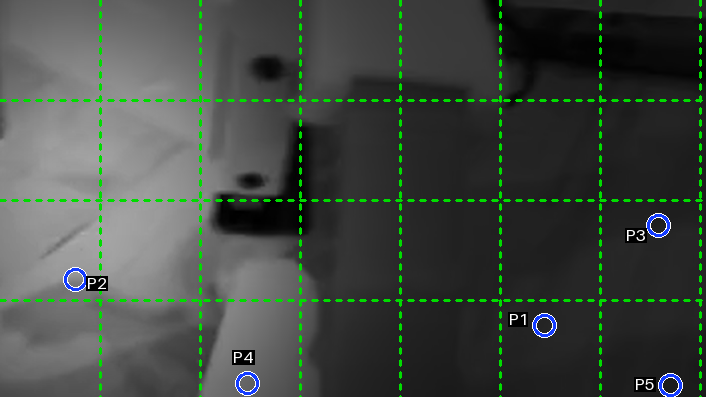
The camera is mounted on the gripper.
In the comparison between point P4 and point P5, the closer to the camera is point P4.
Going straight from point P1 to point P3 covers 11 centimeters.
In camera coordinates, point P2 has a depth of 39 centimeters.
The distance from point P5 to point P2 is 30 centimeters.
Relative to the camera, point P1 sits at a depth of 36 centimeters.
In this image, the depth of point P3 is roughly 42 centimeters.
